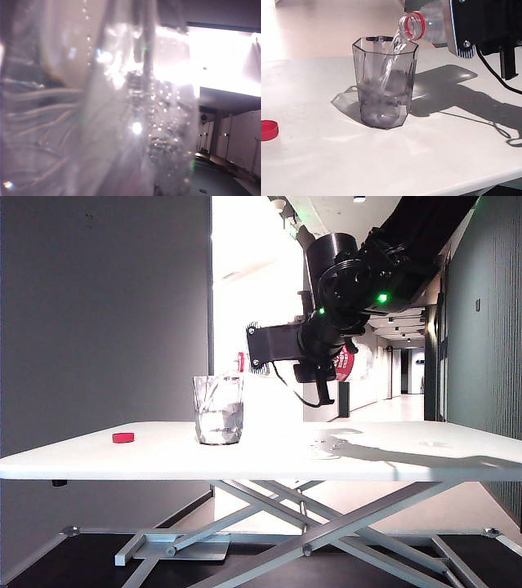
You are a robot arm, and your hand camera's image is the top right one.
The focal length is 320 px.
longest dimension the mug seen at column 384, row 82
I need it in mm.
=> Roughly 123 millimeters at its longest.
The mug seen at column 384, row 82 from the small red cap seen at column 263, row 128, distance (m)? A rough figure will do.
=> About 0.16 meters, straight-line.
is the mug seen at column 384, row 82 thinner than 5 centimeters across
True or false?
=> False
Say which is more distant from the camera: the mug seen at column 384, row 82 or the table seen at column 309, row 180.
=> The more distant is the mug.
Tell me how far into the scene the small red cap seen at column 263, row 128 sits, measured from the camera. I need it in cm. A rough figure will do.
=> About 39 centimeters from the camera.
